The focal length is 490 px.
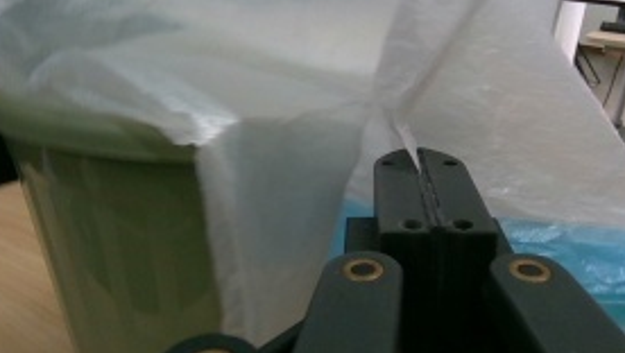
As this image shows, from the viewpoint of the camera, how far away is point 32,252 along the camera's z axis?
0.444 meters

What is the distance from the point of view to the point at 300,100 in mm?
116

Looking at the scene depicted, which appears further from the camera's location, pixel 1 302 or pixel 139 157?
pixel 1 302

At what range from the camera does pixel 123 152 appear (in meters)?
0.139

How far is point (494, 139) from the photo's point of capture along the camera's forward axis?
12.9cm

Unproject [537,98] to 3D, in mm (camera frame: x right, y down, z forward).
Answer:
(63, -22, 131)

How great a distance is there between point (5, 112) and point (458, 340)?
0.145 meters

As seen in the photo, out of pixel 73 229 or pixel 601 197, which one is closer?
pixel 601 197

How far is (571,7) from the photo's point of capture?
5.632 feet

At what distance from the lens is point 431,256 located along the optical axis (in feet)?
0.256

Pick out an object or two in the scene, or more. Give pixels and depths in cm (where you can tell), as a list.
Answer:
- bin [87, 231]: 18.1 cm
- bag [234, 16]

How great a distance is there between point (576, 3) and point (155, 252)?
1.998 m

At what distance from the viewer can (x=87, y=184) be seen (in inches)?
6.59

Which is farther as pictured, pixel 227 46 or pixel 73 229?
pixel 73 229

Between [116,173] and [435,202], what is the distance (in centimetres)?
11.1

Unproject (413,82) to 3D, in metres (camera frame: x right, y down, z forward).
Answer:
(0.025, -0.023, 0.118)

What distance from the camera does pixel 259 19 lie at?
13.3 centimetres

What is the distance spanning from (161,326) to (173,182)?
6.7 centimetres
